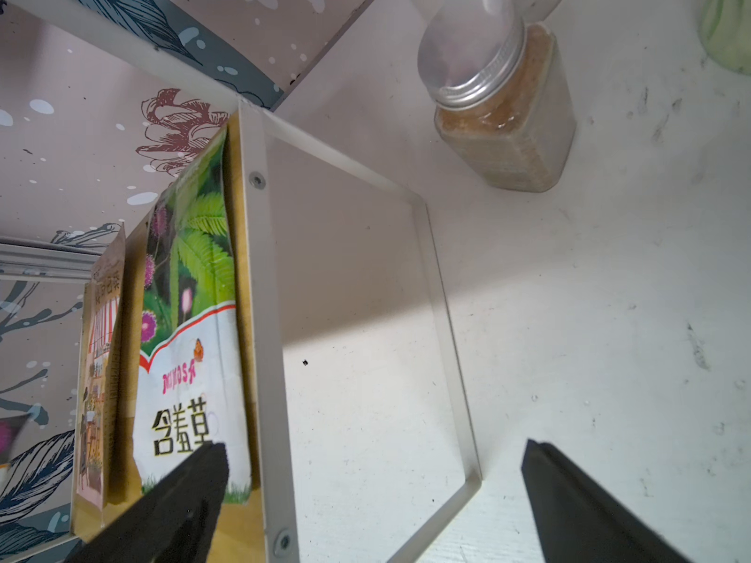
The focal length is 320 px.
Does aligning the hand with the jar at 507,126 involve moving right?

yes

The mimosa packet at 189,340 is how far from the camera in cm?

13.2 cm

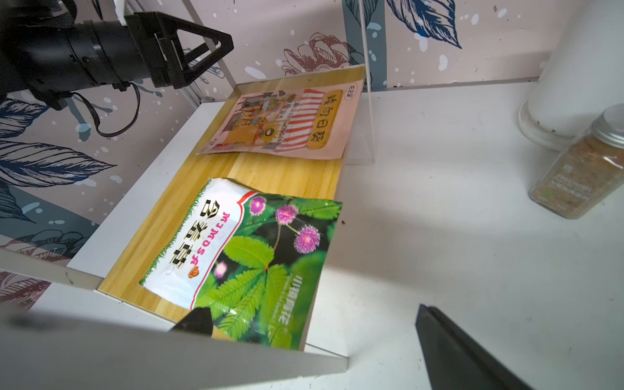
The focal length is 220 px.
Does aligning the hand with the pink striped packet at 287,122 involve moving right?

no

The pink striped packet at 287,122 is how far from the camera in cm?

24.3 cm

